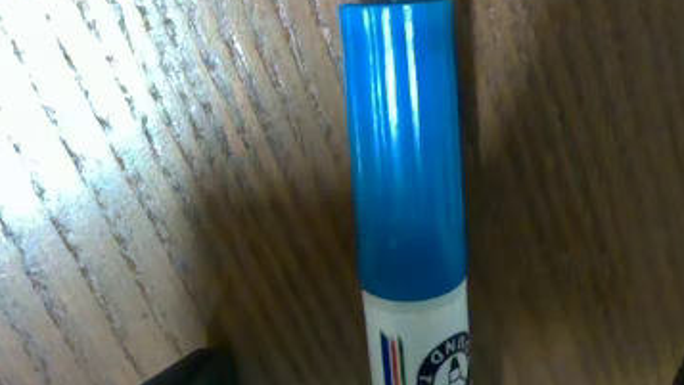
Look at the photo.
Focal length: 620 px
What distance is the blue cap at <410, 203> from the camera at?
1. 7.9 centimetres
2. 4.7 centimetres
1. 7.9 centimetres
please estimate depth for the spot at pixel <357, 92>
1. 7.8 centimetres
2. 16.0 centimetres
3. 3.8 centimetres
1. 7.8 centimetres
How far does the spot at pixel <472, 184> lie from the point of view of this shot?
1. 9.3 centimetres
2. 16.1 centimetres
1. 9.3 centimetres
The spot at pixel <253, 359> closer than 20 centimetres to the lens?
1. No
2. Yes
2. Yes
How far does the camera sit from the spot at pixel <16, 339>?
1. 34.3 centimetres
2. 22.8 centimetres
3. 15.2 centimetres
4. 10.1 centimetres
4. 10.1 centimetres
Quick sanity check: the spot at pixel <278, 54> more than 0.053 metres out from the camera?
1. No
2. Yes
2. Yes
